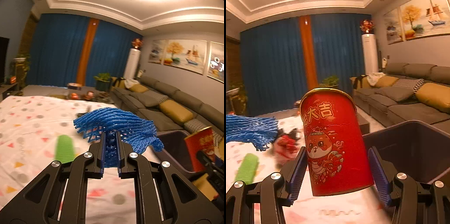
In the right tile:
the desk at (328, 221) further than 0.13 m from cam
yep
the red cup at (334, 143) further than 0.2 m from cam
nope
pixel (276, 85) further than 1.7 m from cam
yep
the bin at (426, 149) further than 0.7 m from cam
nope
